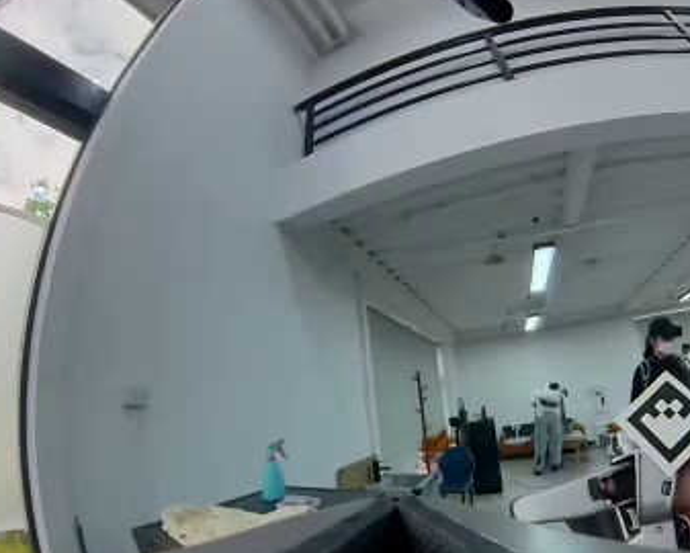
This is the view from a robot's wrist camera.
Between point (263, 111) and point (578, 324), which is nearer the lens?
Point (263, 111).
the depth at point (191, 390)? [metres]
1.24 metres.
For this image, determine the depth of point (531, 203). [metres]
2.32 metres.
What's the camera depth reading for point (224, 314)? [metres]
1.53 metres.
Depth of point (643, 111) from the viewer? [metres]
1.13 metres.
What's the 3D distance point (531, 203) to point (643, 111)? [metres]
1.23 metres.
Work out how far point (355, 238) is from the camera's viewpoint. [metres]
2.87 metres.
